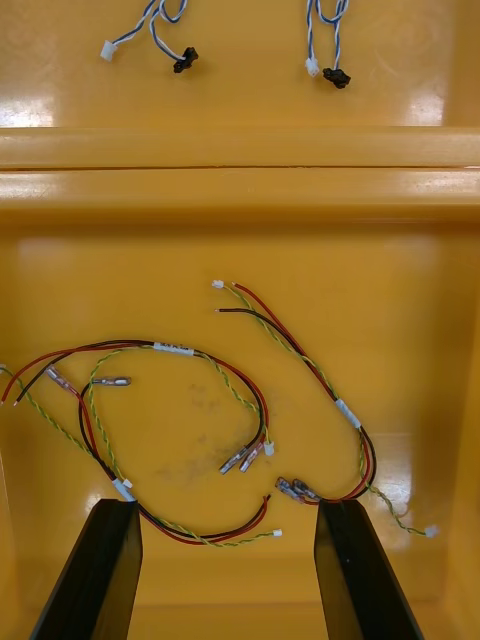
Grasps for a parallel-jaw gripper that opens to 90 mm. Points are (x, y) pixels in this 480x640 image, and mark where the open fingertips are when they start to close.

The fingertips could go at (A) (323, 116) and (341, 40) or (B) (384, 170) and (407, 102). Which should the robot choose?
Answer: A

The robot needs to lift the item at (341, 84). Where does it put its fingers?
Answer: [[324, 106], [343, 50]]

